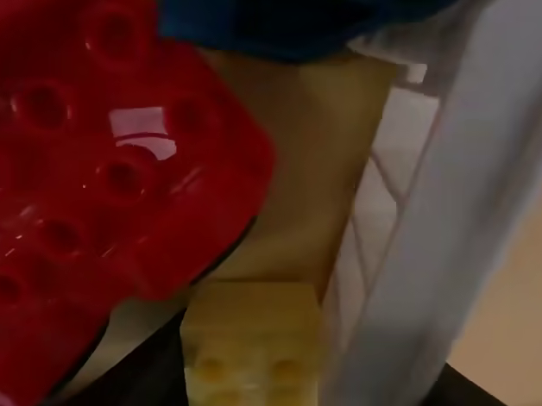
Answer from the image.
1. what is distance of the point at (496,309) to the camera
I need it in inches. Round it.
Maybe 4 in.
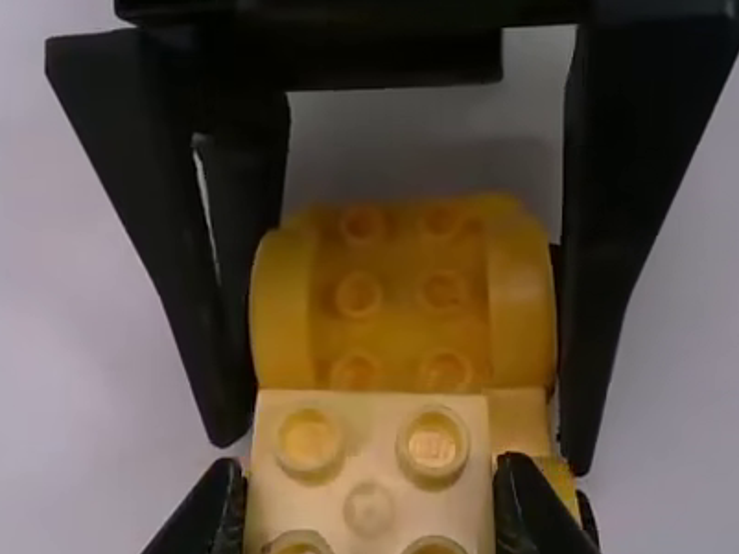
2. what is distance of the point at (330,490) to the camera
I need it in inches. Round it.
Maybe 3 in.
